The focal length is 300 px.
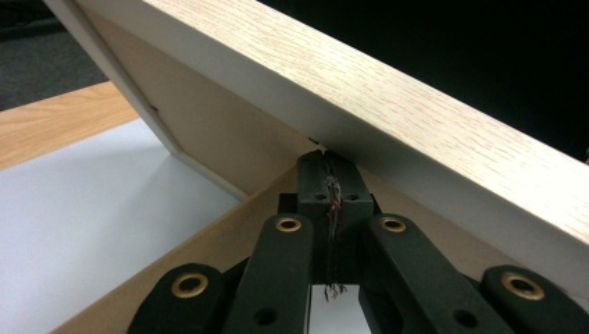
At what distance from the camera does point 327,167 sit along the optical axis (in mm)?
94

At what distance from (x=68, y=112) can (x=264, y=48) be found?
1.106 feet

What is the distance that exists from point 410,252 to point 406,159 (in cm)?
3.2

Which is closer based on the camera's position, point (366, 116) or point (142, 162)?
point (366, 116)

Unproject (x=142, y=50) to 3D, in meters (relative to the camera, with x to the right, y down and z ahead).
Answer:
(-0.081, -0.062, 0.160)

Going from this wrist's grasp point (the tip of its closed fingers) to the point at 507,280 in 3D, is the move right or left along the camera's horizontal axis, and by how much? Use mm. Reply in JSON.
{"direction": "right", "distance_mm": 30}

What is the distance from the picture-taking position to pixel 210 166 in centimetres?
26.5

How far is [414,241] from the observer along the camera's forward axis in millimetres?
66

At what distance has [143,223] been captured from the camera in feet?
0.779

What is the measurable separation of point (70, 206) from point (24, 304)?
72 mm

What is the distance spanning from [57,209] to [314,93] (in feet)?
0.813

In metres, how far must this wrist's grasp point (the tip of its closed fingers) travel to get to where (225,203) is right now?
0.169

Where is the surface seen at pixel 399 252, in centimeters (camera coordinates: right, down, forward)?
(2.2, 1.8, 6.2)

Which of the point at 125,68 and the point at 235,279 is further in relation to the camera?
the point at 125,68

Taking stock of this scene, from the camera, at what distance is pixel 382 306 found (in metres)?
0.068

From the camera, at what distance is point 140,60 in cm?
17.1

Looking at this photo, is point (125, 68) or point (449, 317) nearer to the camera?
point (449, 317)

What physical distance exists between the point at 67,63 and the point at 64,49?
116 millimetres

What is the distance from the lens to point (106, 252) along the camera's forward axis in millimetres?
217

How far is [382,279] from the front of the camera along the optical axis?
6.3cm

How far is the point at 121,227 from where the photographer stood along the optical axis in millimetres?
231

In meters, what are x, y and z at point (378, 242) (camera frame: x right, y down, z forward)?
(0.019, 0.017, 0.066)

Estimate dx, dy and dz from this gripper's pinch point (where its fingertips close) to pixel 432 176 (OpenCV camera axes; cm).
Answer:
(3.1, -0.4, -2.4)

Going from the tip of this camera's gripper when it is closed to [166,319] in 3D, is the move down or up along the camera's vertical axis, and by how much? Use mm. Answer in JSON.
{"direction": "down", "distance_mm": 18}

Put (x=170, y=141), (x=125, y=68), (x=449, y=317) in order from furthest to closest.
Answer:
(x=170, y=141)
(x=125, y=68)
(x=449, y=317)

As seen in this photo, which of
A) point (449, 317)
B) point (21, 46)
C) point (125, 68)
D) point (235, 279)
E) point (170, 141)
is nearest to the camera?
point (449, 317)
